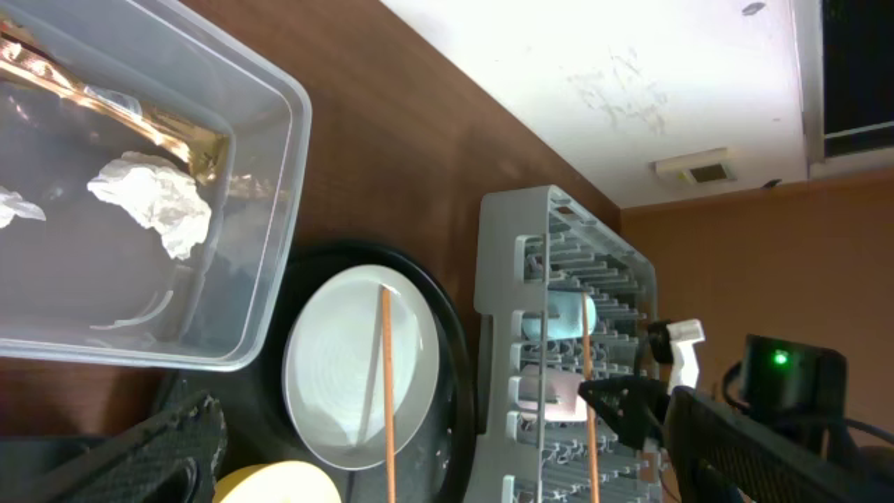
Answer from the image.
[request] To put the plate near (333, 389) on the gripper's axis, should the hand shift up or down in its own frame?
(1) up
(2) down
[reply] 2
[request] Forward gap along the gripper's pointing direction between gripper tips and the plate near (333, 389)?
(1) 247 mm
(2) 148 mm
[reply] 1
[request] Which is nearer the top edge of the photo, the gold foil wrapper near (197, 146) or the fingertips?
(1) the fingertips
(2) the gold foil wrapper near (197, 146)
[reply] 2
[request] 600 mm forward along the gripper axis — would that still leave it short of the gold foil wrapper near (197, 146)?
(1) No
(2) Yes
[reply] 1
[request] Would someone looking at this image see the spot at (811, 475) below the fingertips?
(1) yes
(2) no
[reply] 1
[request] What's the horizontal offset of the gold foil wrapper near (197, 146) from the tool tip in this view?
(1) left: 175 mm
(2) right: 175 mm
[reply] 1
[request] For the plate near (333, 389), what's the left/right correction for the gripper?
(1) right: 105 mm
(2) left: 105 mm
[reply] 2
